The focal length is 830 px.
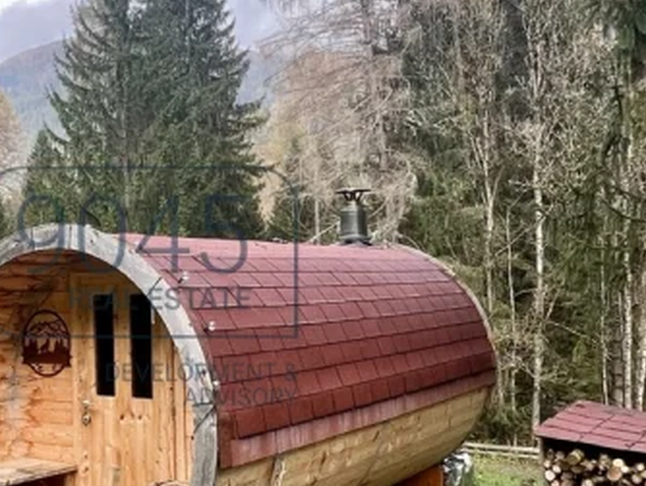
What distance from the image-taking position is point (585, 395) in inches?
553

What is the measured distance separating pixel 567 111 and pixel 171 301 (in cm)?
920

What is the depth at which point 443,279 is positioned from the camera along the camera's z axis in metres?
8.45

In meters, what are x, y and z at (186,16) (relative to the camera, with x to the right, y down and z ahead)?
(-4.77, -7.79, 28.81)

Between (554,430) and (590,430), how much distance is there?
21cm

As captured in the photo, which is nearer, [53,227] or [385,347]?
[53,227]

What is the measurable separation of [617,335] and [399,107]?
544cm

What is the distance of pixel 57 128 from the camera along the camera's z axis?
84.8 ft

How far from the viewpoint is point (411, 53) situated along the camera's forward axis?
15916mm

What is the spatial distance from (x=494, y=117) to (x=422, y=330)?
7.54 meters

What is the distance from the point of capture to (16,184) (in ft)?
97.8

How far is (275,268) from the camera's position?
19.0 feet

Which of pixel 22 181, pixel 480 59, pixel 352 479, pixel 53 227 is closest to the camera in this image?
pixel 53 227

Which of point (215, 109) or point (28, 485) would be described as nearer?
point (28, 485)

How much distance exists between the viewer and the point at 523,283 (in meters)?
14.5

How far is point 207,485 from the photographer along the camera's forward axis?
4.25 meters

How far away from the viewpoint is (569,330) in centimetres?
1292

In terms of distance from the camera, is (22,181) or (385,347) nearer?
(385,347)

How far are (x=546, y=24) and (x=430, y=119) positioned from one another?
2.75m

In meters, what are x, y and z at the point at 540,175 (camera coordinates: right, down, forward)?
(2.88, -0.91, 12.50)

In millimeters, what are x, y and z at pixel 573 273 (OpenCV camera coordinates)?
(1703, 234, 6408)

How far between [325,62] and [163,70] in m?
9.15

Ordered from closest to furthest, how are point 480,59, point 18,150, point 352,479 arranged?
1. point 352,479
2. point 480,59
3. point 18,150
